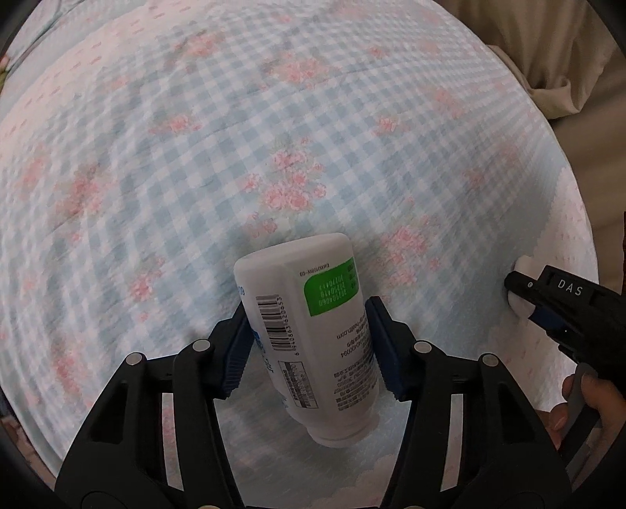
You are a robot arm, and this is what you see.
Is the green label more than 0.031 meters in width?

No.

What's the camera's distance to the green label in m?

0.080 meters.

